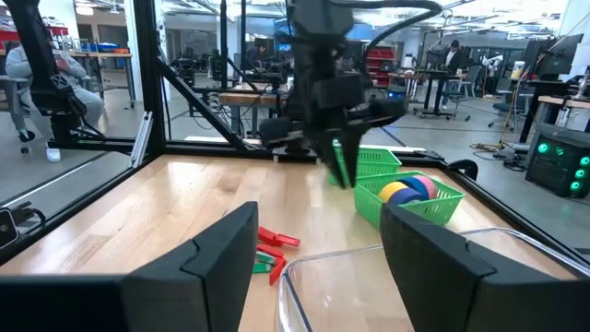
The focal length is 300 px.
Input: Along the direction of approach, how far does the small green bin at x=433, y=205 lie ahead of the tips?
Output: 306 millimetres
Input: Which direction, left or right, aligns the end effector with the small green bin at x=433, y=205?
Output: right
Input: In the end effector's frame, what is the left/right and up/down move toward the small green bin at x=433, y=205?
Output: right by 200 millimetres; down by 157 millimetres
